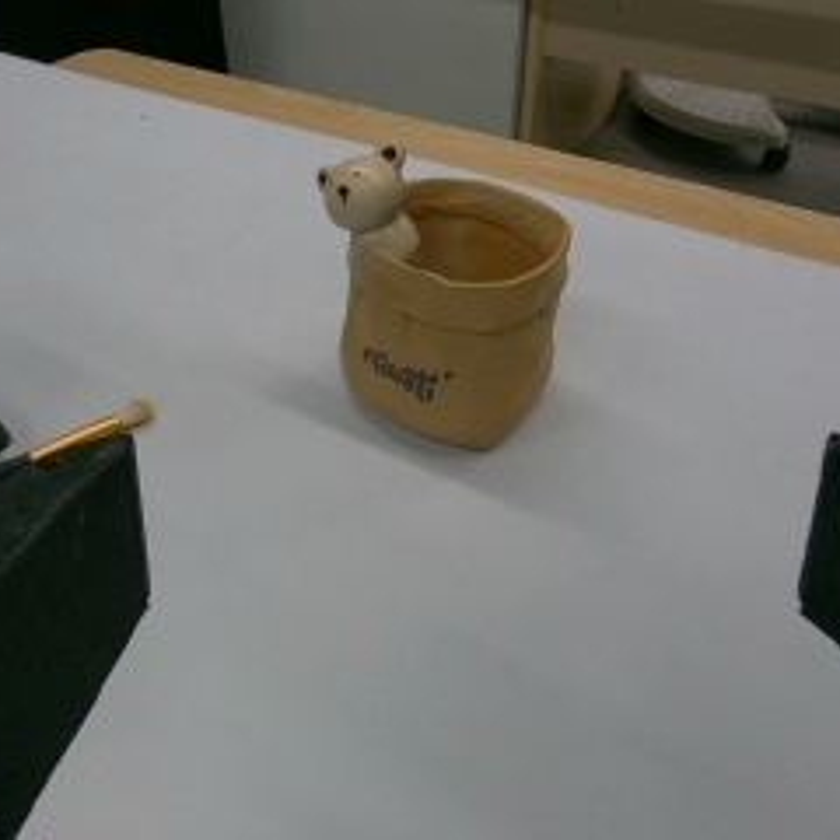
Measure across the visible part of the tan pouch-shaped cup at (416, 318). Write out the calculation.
True span ≈ 9.6 cm
Endpoints: (381, 417), (467, 180)
Span in the image = √((467 − 381)² + (417 − 180)²) = 252 px
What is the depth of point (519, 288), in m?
0.244
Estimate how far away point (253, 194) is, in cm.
44.7
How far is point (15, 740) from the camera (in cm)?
6.5
